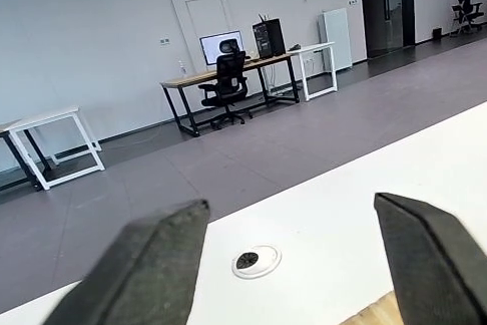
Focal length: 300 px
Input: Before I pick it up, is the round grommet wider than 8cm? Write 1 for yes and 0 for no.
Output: 0
